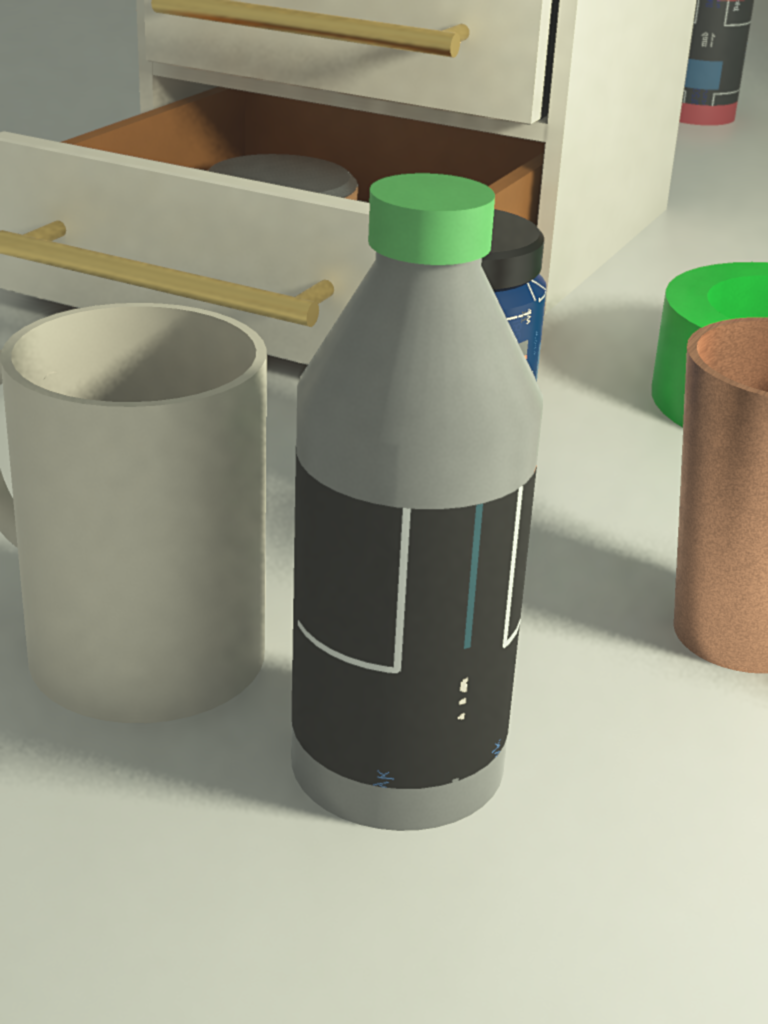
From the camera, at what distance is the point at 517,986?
358 mm

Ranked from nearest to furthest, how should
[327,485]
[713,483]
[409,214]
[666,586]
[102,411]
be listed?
[409,214] → [327,485] → [102,411] → [713,483] → [666,586]

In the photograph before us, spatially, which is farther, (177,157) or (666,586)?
(177,157)

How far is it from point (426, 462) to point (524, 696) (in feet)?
0.45

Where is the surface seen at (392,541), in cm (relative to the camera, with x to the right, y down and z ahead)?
(0.2, 0.7, 36.1)

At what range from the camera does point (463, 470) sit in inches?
13.87

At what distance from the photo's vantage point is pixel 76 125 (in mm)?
1033

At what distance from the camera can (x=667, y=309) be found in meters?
0.64

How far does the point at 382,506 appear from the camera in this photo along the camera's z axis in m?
0.36

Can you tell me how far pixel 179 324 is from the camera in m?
0.46

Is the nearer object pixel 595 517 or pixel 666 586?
pixel 666 586

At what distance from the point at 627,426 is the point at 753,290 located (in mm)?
101

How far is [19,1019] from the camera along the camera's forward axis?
0.34 metres

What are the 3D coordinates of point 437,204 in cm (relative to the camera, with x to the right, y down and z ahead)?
(1.3, -7.2, 34.0)

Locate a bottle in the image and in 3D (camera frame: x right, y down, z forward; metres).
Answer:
(412,522), at (0.007, 0.003, 0.357)

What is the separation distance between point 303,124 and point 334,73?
0.12 metres

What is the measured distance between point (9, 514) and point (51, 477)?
83 millimetres

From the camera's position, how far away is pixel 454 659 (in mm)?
380
